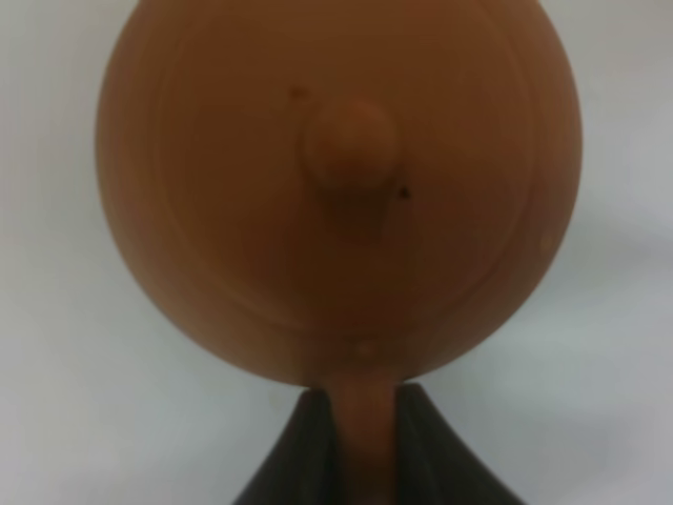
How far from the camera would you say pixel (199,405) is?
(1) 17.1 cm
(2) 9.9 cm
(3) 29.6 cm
(1)
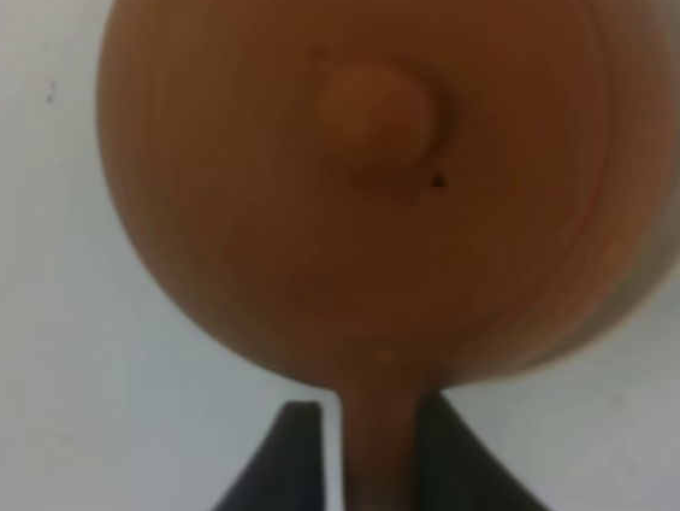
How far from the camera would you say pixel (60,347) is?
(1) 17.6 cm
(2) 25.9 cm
(1)
